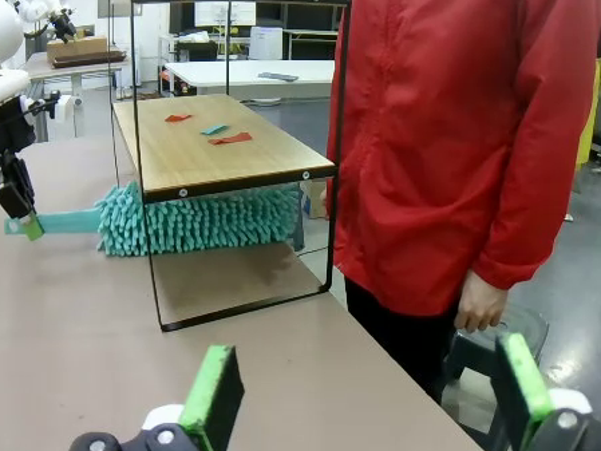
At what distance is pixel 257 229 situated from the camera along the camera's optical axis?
2.242ft

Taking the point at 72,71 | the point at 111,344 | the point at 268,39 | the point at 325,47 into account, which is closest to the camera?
the point at 111,344

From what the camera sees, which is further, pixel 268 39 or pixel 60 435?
pixel 268 39

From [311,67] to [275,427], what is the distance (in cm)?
215.7

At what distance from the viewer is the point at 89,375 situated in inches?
16.95

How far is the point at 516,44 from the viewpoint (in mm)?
490

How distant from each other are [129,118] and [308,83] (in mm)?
1406

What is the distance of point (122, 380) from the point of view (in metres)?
0.43

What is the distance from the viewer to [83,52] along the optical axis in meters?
2.26

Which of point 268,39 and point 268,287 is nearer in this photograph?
point 268,287

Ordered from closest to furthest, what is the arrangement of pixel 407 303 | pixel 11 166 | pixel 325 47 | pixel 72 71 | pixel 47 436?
pixel 47 436
pixel 11 166
pixel 407 303
pixel 72 71
pixel 325 47

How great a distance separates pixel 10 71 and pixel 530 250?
0.66 m

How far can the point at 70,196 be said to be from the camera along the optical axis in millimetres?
799

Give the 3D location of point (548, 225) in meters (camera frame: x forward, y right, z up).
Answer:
(0.504, 0.284, -0.001)

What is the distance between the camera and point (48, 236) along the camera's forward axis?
26.38 inches

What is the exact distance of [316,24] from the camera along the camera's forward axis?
23.571ft

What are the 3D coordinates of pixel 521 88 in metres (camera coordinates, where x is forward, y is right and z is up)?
(0.486, 0.246, 0.154)

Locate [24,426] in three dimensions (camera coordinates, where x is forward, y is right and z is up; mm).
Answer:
(362, -255, -181)

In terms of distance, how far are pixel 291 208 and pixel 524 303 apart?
165.8 centimetres

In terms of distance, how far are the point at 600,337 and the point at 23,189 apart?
205.5cm

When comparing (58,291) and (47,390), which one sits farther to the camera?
(58,291)

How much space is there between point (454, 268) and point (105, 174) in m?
0.68

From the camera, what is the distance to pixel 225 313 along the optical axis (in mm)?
529
